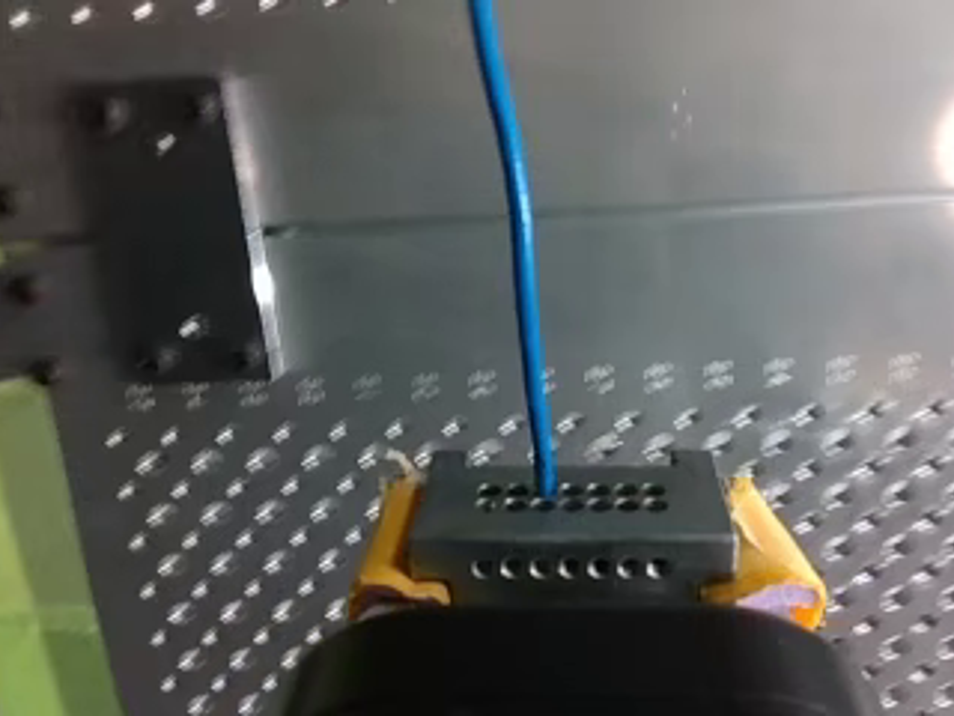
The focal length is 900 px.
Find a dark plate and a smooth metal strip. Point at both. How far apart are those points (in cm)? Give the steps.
Dark plate: pixel (165, 225), depth: about 29.4 cm
Smooth metal strip: pixel (693, 281), depth: about 29.2 cm
Difference across the image: about 17.3 cm
Depth difference = 29.4 - 29.2 = 0.2 cm
Distance = sqrt(difference across the image^2 + depth difference^2) = sqrt(17.3^2 + 0.2^2) = 17.3 cm
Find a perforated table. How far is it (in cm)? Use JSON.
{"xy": [886, 493], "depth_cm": 30.9}
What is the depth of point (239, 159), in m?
0.287
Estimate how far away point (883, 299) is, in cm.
29.0
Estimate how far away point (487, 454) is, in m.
0.313
